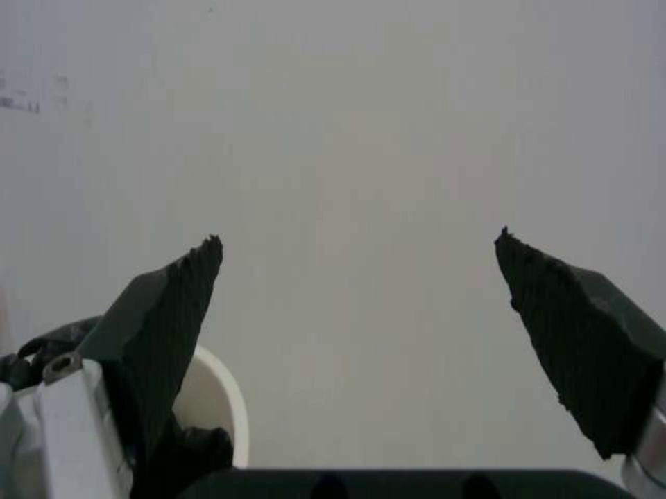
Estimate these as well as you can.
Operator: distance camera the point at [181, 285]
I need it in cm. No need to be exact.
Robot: around 9 cm
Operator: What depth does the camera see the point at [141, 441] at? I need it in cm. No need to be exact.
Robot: around 7 cm
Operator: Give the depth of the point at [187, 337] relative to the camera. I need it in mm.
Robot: around 95 mm
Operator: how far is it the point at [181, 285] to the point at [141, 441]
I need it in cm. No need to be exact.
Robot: around 3 cm
